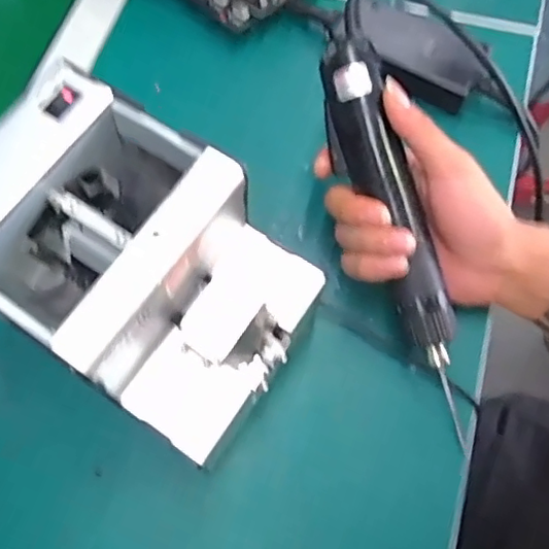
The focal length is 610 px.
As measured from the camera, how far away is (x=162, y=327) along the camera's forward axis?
327 millimetres

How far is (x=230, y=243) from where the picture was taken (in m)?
0.336

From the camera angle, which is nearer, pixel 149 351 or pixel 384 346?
pixel 149 351

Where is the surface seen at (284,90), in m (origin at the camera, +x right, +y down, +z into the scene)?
(0.009, -0.162, 0.527)

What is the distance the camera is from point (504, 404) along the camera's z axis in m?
0.556

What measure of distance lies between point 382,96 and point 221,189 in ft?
0.463

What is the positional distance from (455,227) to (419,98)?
0.474 feet

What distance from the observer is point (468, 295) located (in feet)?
1.324

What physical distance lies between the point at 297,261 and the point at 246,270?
0.031 m

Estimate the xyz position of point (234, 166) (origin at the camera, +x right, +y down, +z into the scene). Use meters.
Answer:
(-0.020, -0.054, 0.297)

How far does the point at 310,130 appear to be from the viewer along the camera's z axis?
534 mm

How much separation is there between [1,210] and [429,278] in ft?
0.813

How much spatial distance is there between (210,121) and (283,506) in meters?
0.320

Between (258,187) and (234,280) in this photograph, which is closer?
(234,280)

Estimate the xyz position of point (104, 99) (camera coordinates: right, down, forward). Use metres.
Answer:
(-0.089, -0.092, 0.308)

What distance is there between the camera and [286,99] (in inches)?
20.83

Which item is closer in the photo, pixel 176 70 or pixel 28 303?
pixel 28 303

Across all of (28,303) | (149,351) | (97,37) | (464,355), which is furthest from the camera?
(97,37)

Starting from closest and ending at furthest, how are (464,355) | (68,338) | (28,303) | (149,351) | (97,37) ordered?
(68,338)
(149,351)
(28,303)
(464,355)
(97,37)

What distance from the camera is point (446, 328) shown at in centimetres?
37.9

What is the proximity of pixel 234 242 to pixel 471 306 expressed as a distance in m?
0.174

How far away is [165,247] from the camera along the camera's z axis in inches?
11.08

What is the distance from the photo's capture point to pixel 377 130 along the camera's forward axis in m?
0.374
